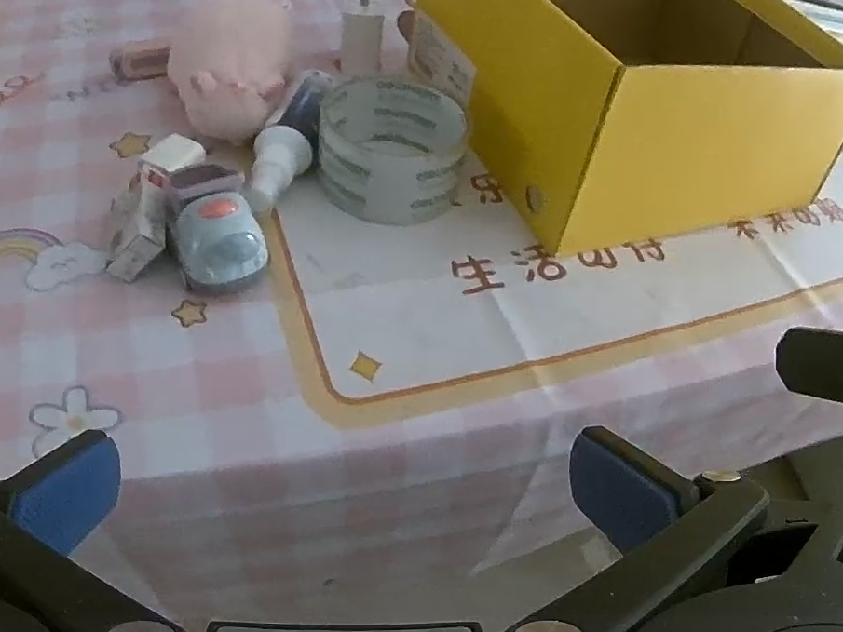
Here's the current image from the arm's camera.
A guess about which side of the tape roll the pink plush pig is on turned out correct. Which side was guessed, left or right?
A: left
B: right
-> A
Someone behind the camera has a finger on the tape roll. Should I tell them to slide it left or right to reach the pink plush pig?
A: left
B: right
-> A
